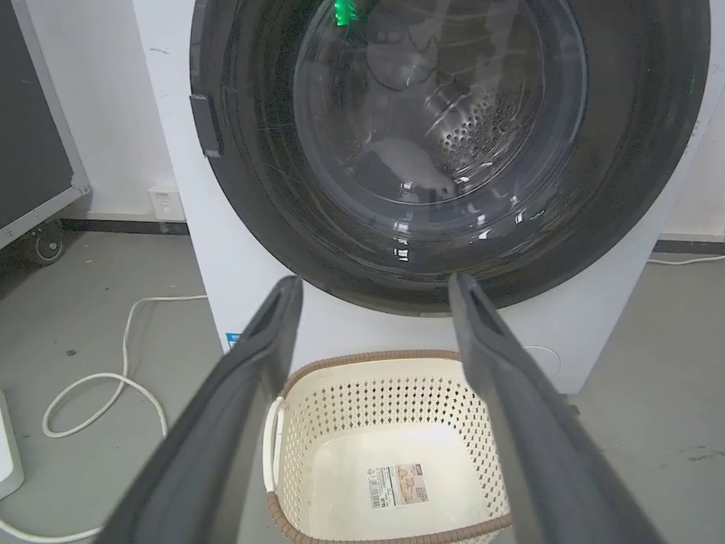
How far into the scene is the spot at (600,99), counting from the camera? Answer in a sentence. The spot at (600,99) sits about 33.9 cm away.
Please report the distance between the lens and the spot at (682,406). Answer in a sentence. It's roughly 62.9 cm from the lens.
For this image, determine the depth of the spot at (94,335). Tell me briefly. About 81.2 cm.
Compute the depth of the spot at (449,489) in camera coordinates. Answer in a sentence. Its depth is about 52.6 cm.
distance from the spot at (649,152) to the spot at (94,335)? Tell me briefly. Somewhere around 101.4 cm.
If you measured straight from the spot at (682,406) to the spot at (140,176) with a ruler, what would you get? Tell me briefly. Roughly 140.4 cm in a straight line.
